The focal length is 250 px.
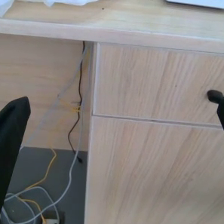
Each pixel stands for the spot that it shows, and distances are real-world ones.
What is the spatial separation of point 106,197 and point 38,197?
0.679m

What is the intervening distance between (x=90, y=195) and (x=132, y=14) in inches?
16.92

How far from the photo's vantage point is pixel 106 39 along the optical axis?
0.296 m

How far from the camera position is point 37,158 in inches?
50.79

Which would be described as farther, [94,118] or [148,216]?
[148,216]

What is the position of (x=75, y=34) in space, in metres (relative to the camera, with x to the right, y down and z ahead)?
(-0.043, -0.091, 0.294)

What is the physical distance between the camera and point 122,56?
1.018 ft

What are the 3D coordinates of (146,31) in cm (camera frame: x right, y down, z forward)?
(4.2, -9.6, 30.1)

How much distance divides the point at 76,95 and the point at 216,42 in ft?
2.637

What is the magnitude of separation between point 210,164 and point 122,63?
29.0 centimetres

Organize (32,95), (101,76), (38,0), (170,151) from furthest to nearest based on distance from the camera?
(32,95)
(170,151)
(101,76)
(38,0)

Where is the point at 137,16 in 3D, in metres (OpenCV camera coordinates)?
(0.032, -0.124, 0.326)

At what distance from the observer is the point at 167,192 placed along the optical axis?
569 mm

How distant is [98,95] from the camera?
0.360 metres

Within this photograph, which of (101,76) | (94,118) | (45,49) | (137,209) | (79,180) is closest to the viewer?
(101,76)

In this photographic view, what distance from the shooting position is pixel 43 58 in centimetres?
93.4

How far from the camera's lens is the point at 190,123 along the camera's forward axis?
397 millimetres

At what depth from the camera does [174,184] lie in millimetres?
539

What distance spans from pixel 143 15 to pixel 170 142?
0.216m

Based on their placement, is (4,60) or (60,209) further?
(60,209)

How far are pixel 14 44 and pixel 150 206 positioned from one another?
71.0 cm

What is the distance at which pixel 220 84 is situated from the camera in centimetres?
33.9

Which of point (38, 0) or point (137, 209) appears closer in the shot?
point (38, 0)
